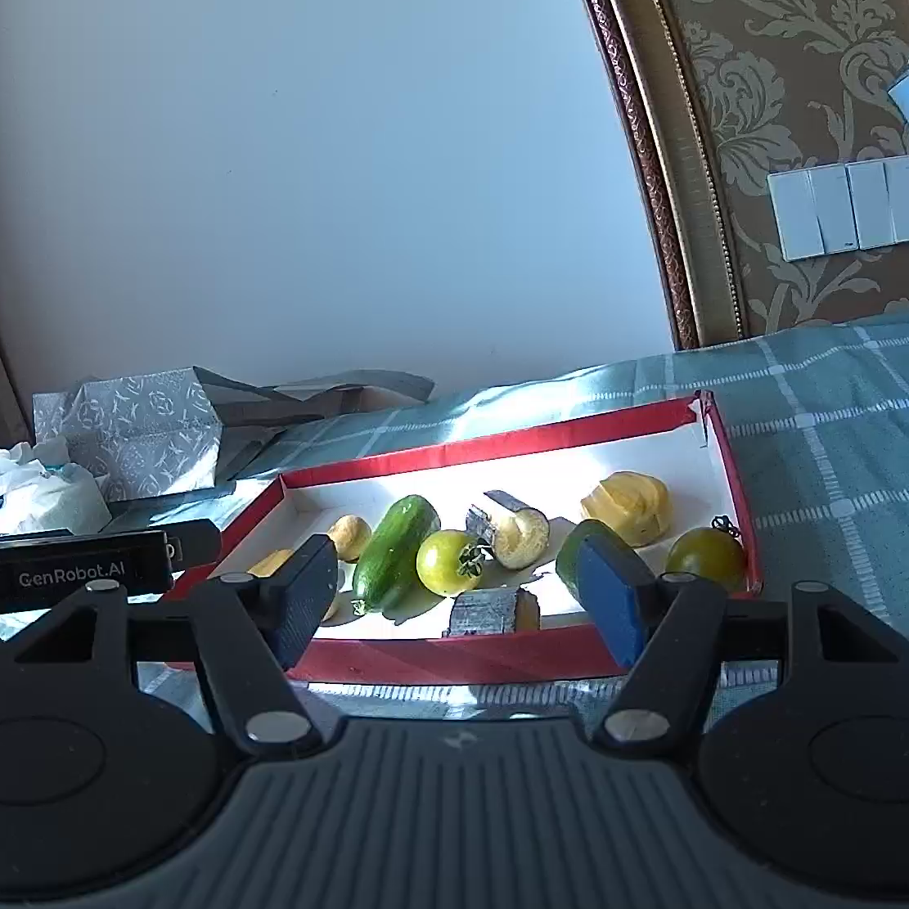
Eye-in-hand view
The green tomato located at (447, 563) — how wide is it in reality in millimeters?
It measures about 33 millimeters.
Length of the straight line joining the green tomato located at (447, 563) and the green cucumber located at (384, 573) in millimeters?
Approximately 38 millimeters.
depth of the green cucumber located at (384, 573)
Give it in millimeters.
Close to 309 millimeters.
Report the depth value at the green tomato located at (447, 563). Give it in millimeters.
The depth is 293 millimeters.
